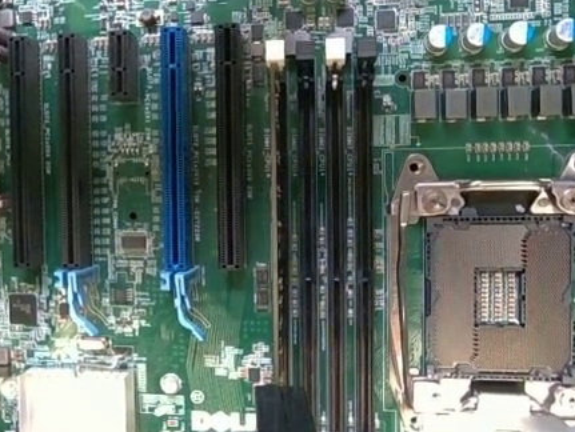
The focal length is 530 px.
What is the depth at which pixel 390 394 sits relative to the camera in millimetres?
199

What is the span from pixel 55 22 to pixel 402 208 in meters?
0.153

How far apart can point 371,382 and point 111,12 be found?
173 mm

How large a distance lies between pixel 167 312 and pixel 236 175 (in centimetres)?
6.1

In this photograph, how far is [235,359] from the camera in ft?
0.665

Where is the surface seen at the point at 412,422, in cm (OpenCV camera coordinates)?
(4.5, 7.5, 19.8)

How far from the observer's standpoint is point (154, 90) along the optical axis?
0.199 m

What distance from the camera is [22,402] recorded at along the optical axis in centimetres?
19.5

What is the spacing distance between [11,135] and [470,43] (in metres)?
0.173

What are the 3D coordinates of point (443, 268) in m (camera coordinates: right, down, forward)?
(0.056, 0.019, 0.196)

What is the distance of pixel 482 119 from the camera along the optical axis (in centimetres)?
19.3

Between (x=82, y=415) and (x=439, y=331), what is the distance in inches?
5.44

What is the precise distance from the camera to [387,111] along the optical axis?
0.196 m

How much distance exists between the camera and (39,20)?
0.200 metres

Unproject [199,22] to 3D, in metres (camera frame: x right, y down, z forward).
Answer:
(-0.034, -0.074, 0.196)

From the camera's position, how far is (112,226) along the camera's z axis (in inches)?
7.98

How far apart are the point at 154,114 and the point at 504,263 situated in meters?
0.141

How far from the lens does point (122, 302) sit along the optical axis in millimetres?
203
